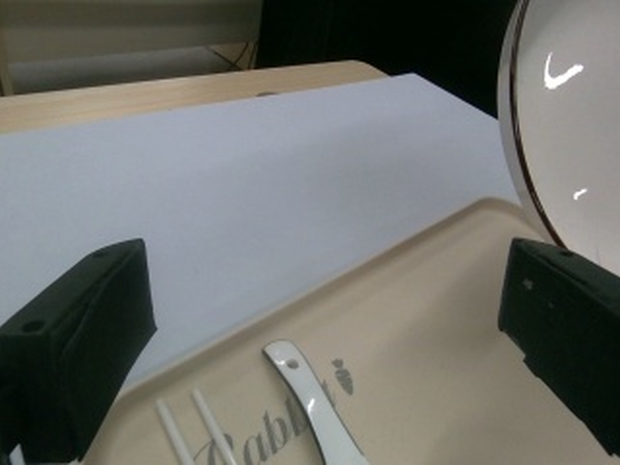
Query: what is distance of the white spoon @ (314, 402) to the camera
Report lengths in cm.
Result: 19.3 centimeters
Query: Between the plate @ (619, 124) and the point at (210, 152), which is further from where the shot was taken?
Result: The point at (210, 152)
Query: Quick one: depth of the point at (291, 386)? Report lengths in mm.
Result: 197 millimeters
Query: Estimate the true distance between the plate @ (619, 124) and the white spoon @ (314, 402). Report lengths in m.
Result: 0.200 meters
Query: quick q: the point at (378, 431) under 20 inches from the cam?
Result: Yes
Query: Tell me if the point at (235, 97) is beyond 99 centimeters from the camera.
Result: No
